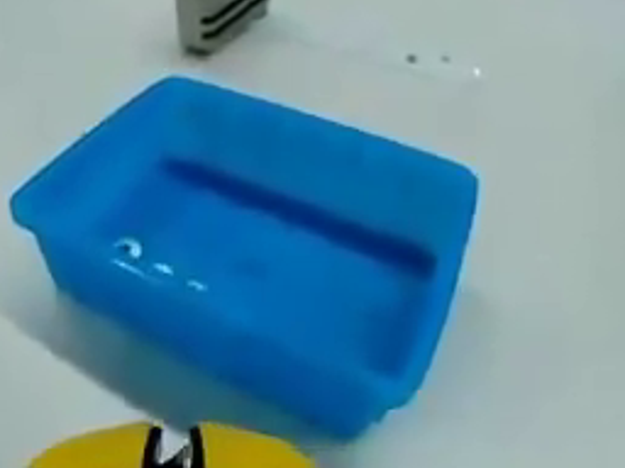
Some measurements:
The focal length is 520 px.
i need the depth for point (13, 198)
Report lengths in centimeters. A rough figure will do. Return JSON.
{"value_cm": 18}
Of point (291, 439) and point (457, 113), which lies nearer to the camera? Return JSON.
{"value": "point (291, 439)"}
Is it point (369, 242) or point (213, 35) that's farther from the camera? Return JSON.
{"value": "point (213, 35)"}
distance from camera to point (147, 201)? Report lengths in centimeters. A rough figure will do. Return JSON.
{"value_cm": 26}
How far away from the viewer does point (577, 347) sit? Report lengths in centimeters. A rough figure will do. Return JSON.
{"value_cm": 23}
